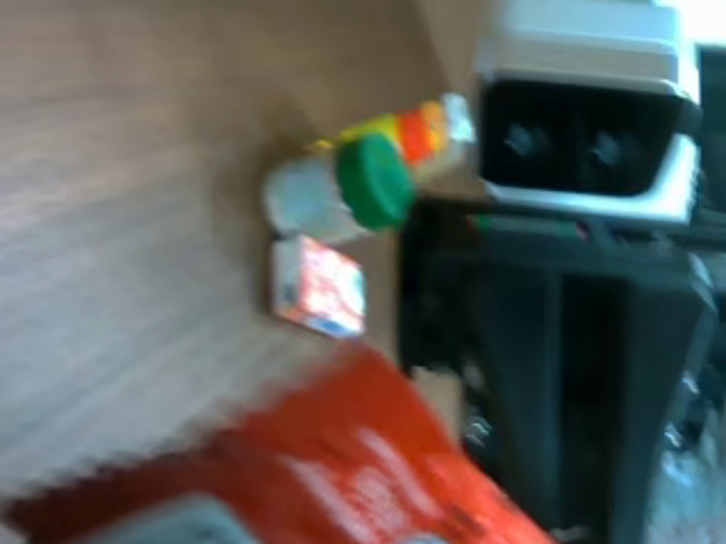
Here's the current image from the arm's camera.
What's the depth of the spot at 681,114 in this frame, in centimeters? Depth: 12.9 cm.
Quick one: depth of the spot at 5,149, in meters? Depth: 0.361 m.
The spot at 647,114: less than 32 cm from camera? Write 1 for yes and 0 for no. 1
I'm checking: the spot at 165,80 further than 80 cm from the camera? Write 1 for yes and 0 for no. 0
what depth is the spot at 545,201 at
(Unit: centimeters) Maybe 17.2 cm.
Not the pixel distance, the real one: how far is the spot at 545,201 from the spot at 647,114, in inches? Close to 1.8 in.
